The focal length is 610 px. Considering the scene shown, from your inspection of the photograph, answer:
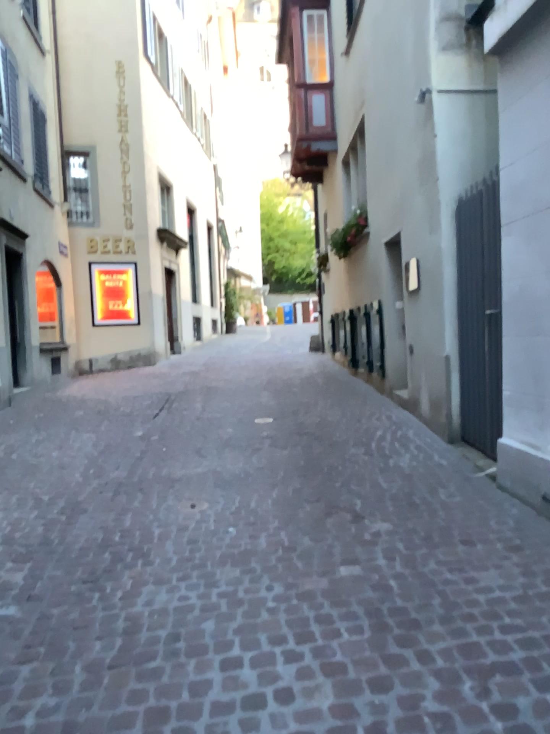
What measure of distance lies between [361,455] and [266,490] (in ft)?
3.59

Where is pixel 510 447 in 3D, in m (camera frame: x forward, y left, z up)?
(3.82, -1.49, -0.56)

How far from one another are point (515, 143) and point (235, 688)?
10.7ft

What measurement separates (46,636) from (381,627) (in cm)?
139

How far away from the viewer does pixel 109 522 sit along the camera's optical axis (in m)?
3.80

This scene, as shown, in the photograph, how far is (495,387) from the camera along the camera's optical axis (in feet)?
13.9

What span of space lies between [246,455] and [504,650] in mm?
3006

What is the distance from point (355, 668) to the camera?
2156mm

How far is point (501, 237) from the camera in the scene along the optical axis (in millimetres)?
3895

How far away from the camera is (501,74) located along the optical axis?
3.79 metres

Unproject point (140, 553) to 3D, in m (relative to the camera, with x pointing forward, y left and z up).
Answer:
(3.35, 0.74, -1.07)

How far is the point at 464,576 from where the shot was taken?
9.19 ft

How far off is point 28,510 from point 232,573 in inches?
67.4

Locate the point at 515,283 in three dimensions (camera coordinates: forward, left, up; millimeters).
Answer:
(3721, -1483, 460)

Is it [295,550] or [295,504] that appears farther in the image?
[295,504]

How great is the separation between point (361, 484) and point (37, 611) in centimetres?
225

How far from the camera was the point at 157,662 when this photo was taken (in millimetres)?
2287

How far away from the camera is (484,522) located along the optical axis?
11.2 ft

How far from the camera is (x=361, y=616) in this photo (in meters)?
2.49
